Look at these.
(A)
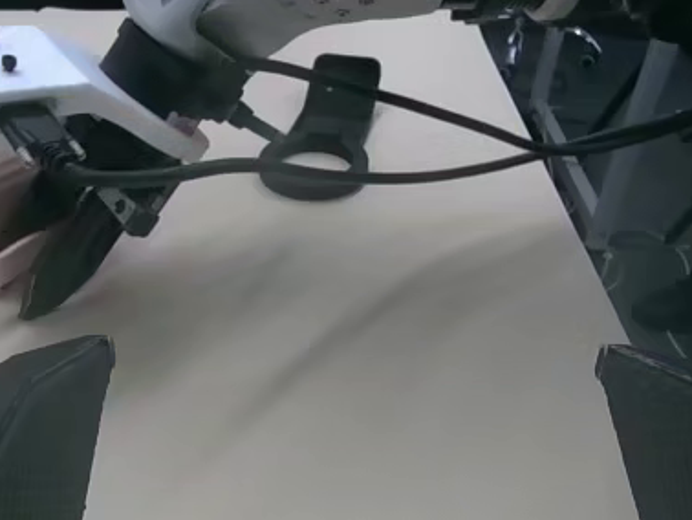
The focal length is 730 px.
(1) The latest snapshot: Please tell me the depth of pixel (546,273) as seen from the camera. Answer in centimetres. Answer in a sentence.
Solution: The camera is separated from pixel (546,273) by 36.5 centimeters.
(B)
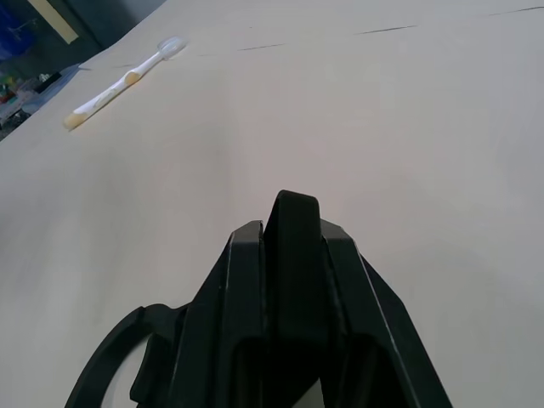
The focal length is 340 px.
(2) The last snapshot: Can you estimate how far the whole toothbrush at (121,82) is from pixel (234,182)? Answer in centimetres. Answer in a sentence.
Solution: A straight line from pixel (234,182) to the whole toothbrush at (121,82) would be 31.9 centimeters long.
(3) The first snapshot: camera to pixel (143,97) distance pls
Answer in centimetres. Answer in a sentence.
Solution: The image puts pixel (143,97) at a depth of 29.1 centimeters.
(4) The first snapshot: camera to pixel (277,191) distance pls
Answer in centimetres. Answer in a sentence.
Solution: The depth of pixel (277,191) is 42.6 centimeters.
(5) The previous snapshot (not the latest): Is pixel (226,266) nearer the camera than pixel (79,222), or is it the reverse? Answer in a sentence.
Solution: Between pixel (226,266) and pixel (79,222), the one more in the foreground is pixel (79,222).
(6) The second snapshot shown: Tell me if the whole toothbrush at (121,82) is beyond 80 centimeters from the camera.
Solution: no
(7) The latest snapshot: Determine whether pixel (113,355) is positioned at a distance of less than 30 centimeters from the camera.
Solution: yes
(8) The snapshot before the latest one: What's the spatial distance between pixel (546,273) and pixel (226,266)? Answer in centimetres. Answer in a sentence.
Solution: The distance separating pixel (546,273) and pixel (226,266) is roughly 16.0 centimeters.
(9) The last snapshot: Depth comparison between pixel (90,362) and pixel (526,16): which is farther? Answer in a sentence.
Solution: Of pixel (90,362) and pixel (526,16), the more remote from the camera is pixel (526,16).
